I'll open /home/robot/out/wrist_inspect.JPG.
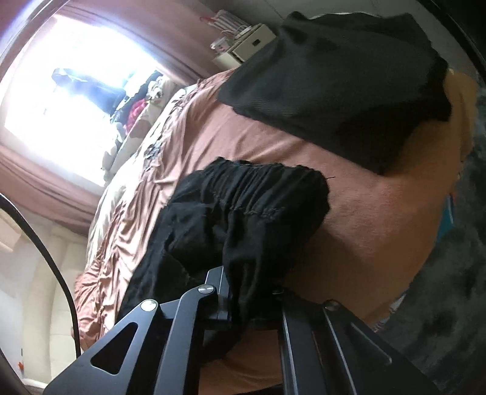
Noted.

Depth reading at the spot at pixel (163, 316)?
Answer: Its depth is about 69 millimeters.
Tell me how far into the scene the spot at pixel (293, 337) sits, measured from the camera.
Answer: I'd estimate 55 millimeters.
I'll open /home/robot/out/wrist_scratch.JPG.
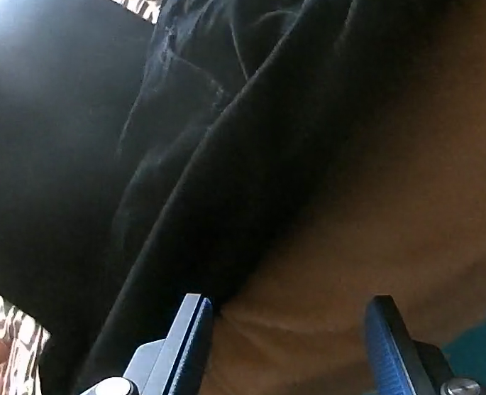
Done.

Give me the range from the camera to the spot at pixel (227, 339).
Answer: Estimated at 172 millimeters.
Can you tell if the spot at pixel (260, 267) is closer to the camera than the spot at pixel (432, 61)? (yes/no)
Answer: No
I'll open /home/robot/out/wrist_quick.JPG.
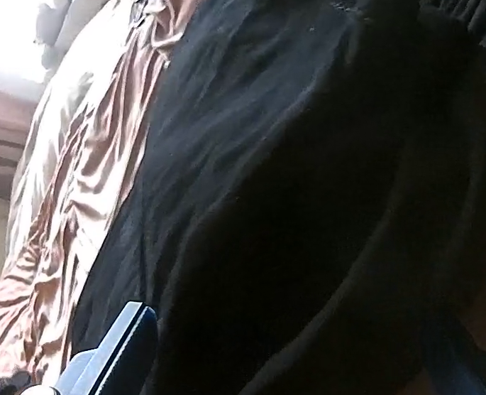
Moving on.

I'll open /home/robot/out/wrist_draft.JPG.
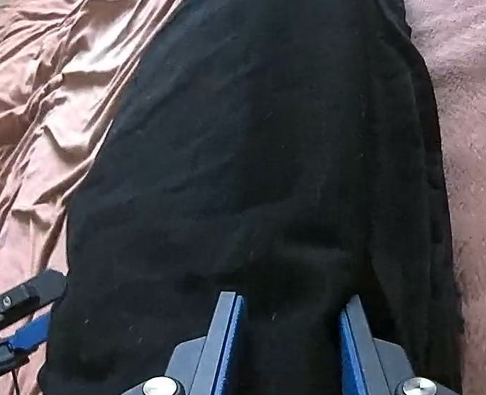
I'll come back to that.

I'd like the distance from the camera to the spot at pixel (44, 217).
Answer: 521 millimeters or so.
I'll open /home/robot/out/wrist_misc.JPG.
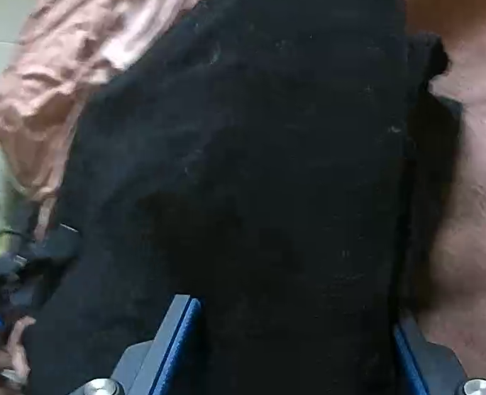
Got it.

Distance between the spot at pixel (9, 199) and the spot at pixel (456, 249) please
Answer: 1211 millimeters or so.
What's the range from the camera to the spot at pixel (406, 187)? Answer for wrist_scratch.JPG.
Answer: I'd say 128 millimeters.
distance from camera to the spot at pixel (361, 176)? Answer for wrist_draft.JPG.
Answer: Around 137 millimeters.
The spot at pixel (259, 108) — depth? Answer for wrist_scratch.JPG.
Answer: Looks like 117 millimeters.
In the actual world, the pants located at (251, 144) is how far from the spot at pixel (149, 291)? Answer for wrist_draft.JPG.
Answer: They're about 65 millimeters apart.
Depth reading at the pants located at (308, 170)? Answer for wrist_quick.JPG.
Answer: Estimated at 100 millimeters.
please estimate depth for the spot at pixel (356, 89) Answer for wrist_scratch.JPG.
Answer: Its depth is about 112 millimeters.
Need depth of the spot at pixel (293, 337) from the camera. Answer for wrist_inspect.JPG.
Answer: It's about 55 millimeters away.
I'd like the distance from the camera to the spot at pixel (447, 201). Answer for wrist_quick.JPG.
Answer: Its depth is about 81 millimeters.
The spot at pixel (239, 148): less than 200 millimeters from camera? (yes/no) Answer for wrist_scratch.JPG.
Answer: Yes
